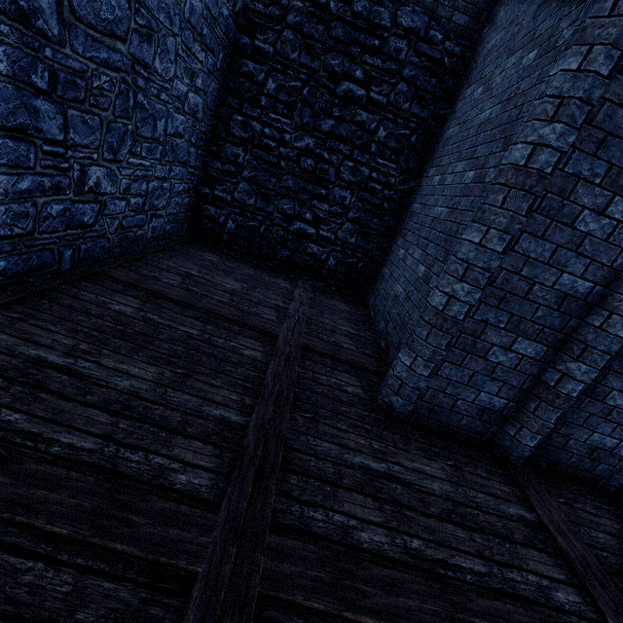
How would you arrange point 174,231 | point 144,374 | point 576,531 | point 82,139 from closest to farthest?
1. point 144,374
2. point 576,531
3. point 82,139
4. point 174,231

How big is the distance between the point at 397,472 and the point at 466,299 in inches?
72.5

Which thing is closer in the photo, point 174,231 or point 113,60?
point 113,60

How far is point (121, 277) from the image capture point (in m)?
4.33

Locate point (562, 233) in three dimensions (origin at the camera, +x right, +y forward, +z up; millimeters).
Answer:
(2353, 2924, 736)

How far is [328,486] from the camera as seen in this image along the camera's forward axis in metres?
2.54

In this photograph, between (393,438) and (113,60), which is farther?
(113,60)

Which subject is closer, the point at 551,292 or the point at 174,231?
the point at 551,292

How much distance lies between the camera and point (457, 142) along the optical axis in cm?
559

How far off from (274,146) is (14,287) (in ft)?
18.1

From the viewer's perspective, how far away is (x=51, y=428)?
213 centimetres

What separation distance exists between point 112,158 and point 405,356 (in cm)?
459

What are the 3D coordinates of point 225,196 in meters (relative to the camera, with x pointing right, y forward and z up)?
(-1.99, 7.19, 2.66)

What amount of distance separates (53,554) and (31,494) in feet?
1.21

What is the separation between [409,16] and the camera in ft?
20.7

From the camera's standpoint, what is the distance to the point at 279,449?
2656mm

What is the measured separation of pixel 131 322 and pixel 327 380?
2.40 m

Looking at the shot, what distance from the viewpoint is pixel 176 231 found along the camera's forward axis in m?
6.90

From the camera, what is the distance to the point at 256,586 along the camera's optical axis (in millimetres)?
1736

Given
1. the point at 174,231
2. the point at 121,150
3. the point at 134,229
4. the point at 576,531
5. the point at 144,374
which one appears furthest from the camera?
the point at 174,231

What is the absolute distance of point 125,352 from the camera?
3064 millimetres

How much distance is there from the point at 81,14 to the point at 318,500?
16.3ft

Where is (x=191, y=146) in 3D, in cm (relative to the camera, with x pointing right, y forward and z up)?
(-238, 618, 327)
